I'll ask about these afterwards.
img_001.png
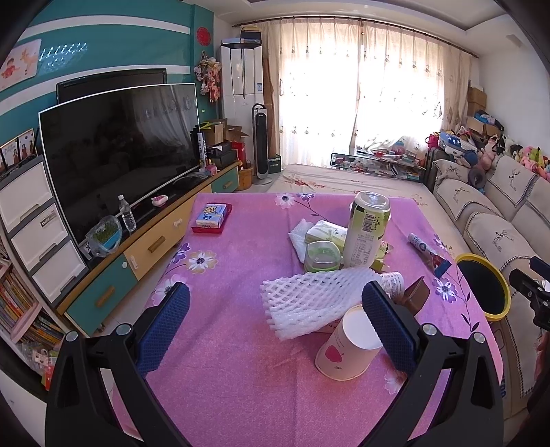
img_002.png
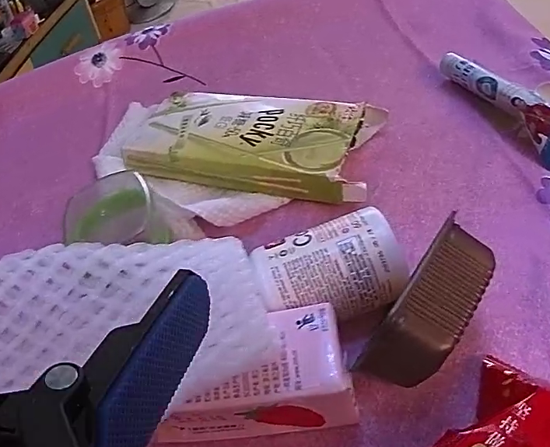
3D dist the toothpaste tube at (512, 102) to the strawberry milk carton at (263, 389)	0.2 m
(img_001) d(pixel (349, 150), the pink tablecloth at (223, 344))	2.9 m
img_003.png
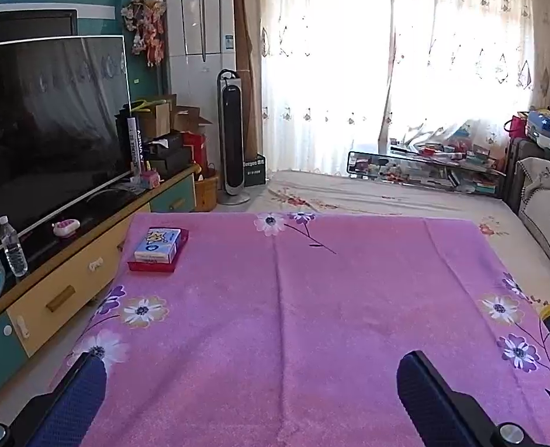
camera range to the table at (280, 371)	0.3 m
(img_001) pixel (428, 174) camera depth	2.0 m
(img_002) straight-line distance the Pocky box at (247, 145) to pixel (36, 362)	0.2 m
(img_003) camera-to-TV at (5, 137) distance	1.2 m
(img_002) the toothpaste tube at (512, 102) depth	0.3 m
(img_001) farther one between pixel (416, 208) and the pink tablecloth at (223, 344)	pixel (416, 208)
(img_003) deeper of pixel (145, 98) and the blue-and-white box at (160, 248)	pixel (145, 98)
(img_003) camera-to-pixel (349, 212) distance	2.0 m
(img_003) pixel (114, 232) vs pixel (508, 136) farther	pixel (508, 136)
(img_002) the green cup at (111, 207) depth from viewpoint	0.2 m
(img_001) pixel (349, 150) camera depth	2.6 m
